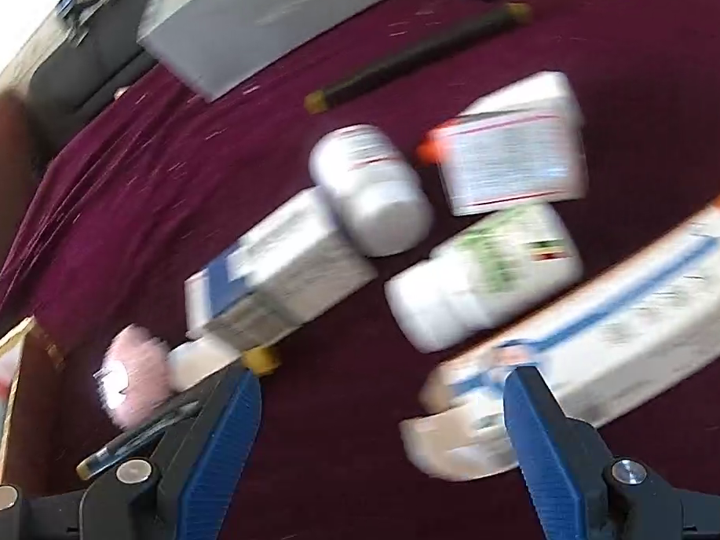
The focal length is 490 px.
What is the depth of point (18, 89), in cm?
144.6
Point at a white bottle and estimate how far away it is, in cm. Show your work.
Location: (514, 258)
Opposite edges: (400, 326), (565, 229)
Apparent size = √((565 - 400)² + (326 - 229)²) = 191 px
True size ≈ 6.4 cm
Depth = focal length × true size / apparent size = 490 × 6.4 / 191 = 16.4 cm
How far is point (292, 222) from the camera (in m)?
0.204
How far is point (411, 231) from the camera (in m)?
0.200
